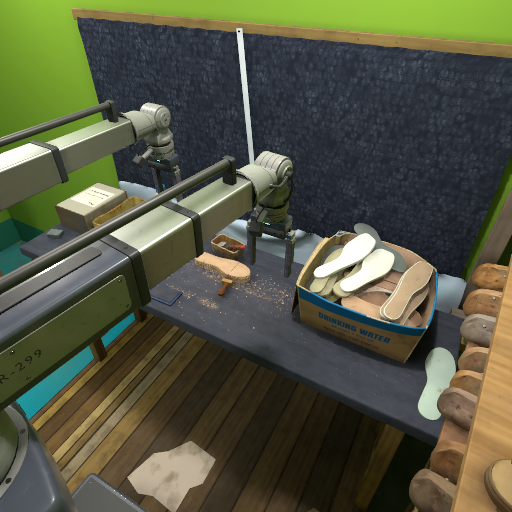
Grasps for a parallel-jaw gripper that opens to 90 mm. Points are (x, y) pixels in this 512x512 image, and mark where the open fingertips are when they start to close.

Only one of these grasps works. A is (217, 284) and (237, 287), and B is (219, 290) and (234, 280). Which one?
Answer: A

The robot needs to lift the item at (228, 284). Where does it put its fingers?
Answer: [[216, 285], [237, 288]]

